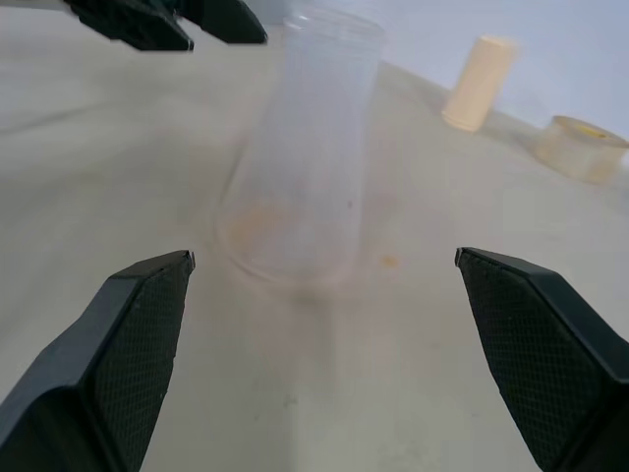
<question>Camera distance of the spot at (153, 355)? Roughly is fine. Reply in plain English.</question>
<answer>I'd estimate 7 centimetres.</answer>
<question>Camera distance of the spot at (156, 372)? Roughly is fine. Reply in plain English.</question>
<answer>I'd estimate 8 centimetres.</answer>
<question>Camera distance of the spot at (288, 387)? Roughly is fine. Reply in plain English.</question>
<answer>I'd estimate 17 centimetres.</answer>
<question>Camera distance of the spot at (487, 67)? Roughly is fine. Reply in plain English.</question>
<answer>I'd estimate 51 centimetres.</answer>
<question>Camera distance of the spot at (141, 306)? Roughly is fine. Reply in plain English.</question>
<answer>I'd estimate 7 centimetres.</answer>
<question>Camera distance of the spot at (238, 265)? Roughly is fine. Reply in plain English.</question>
<answer>I'd estimate 22 centimetres.</answer>
<question>Would you say the spot at (353, 360) lies more than 26 centimetres from where the camera is? (yes/no)</question>
<answer>no</answer>
<question>How far off is the spot at (156, 372) from the spot at (487, 67)? Roughly is fine. Reply in plain English.</question>
<answer>I get 57 centimetres.</answer>
